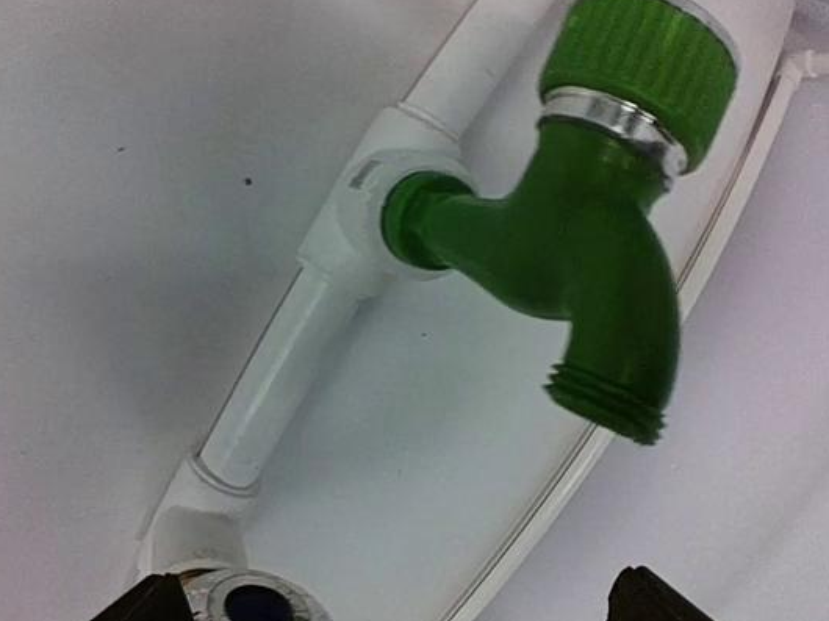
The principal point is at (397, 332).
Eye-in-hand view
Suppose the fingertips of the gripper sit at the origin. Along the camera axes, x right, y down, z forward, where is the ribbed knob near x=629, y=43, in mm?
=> (38, -101, -16)
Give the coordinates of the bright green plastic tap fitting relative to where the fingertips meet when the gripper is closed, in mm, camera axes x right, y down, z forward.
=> (39, -95, -16)
